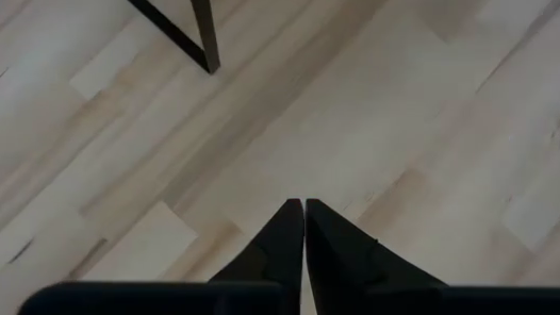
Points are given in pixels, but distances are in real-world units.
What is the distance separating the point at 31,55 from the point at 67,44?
0.029 meters

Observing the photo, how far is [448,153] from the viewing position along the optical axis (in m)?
0.306

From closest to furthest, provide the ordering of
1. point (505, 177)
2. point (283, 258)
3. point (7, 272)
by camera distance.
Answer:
point (283, 258) < point (7, 272) < point (505, 177)

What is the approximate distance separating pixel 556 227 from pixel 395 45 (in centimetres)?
22.0

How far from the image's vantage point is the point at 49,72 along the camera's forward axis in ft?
0.890

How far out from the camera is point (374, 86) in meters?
0.302

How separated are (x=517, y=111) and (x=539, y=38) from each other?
7.4 cm

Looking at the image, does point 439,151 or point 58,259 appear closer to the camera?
point 58,259

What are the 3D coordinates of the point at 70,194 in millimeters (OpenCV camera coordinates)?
(-165, 29, 266)

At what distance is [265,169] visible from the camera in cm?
28.6

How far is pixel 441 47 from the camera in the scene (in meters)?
0.313

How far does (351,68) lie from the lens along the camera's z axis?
0.301 metres

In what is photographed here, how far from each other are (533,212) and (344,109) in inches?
7.74

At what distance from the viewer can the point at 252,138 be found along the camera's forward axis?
28.6 centimetres

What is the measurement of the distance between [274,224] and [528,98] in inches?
13.24

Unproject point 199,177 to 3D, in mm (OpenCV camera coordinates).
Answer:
(-65, 16, 279)

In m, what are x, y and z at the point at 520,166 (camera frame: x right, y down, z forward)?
(0.217, 0.008, 0.314)

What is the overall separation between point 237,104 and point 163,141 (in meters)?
0.067

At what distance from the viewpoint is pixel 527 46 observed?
0.324 metres

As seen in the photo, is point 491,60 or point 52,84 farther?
point 491,60

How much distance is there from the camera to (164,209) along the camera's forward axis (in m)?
0.274

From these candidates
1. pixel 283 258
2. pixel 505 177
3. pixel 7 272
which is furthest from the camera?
pixel 505 177
